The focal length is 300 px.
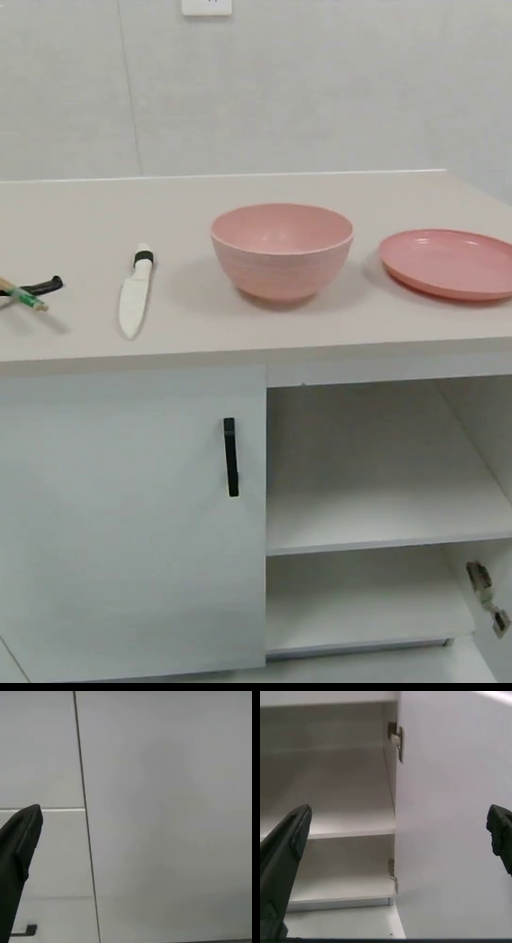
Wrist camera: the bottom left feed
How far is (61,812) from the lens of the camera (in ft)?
1.46

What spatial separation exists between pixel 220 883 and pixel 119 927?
0.826 ft

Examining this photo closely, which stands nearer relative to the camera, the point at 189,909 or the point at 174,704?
the point at 174,704

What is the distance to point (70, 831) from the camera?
47.1 cm

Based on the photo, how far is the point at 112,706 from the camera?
34.9 cm

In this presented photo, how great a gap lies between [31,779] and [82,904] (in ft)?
0.99

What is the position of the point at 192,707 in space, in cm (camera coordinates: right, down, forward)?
(8.0, -12.9, 35.3)

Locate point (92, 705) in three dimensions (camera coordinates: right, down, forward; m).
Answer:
(-0.039, -0.128, 0.348)

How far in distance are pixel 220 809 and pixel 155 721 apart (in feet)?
0.58

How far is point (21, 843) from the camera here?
109 millimetres

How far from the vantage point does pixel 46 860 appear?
1.672 ft

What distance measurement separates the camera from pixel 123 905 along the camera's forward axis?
0.61 m

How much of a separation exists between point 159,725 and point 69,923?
0.47 m

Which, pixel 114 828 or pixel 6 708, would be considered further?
pixel 114 828

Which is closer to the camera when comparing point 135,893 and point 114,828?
point 114,828

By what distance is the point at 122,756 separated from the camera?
390 mm

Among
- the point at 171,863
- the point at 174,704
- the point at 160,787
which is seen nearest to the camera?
the point at 174,704

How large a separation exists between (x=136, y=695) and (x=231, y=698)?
0.11 meters

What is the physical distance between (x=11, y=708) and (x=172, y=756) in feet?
0.67

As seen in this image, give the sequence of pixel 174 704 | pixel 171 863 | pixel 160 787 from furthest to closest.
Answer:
pixel 171 863 > pixel 160 787 > pixel 174 704

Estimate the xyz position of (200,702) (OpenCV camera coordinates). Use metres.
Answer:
(0.088, -0.133, 0.350)

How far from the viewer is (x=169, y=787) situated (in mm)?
425

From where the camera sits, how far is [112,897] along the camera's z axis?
0.59 meters
